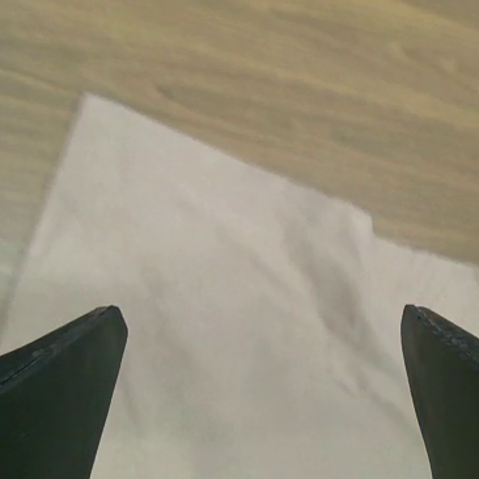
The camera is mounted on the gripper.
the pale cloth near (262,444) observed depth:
0.312 m.
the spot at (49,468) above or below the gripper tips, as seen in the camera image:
Below.
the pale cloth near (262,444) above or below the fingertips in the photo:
Below.
